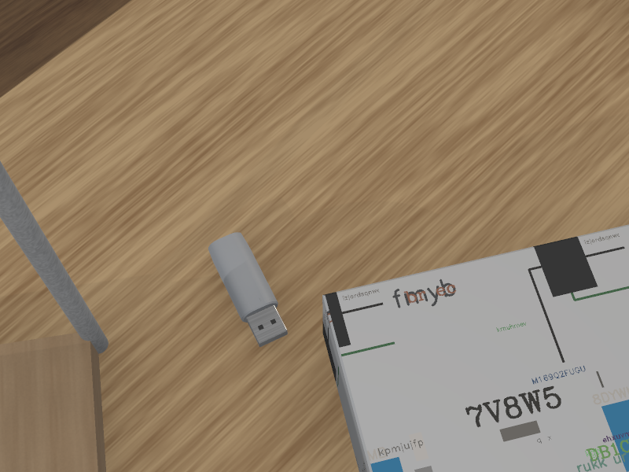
The spot at pixel column 385, row 294 sits 336 mm from the camera.
Relative to the camera, the plug @ column 248, row 287 sits at a depth of 370 mm.
Looking through the camera, the spot at pixel column 531, row 270 is about 340 mm away.
The range from the camera to the spot at pixel column 460, row 182 is 402 mm.
As the crow flies, the plug @ column 248, row 287 to the spot at pixel column 435, row 462 is 104 mm.
The distance from the camera to the spot at pixel column 435, row 462 comes out to 310 mm.
From the lens, the spot at pixel column 451, row 435 is about 314 mm away.
The distance between the lens and the spot at pixel column 474, row 430 is 315 mm.
